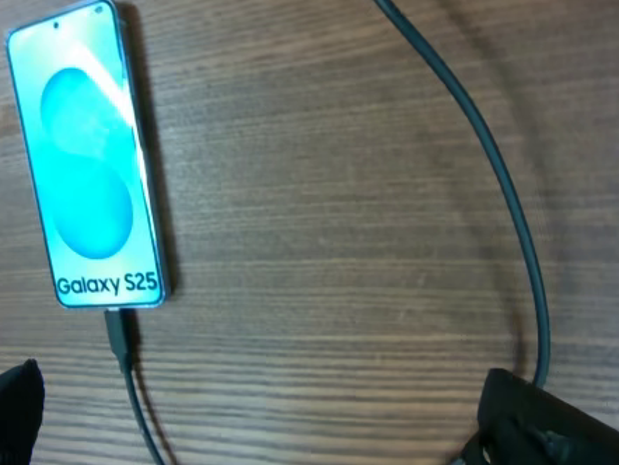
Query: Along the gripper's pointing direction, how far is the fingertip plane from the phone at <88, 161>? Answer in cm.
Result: approx. 14.1 cm
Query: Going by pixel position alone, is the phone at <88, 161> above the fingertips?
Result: yes
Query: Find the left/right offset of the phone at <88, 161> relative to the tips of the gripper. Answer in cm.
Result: left by 8.5 cm
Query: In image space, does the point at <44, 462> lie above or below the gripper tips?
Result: below
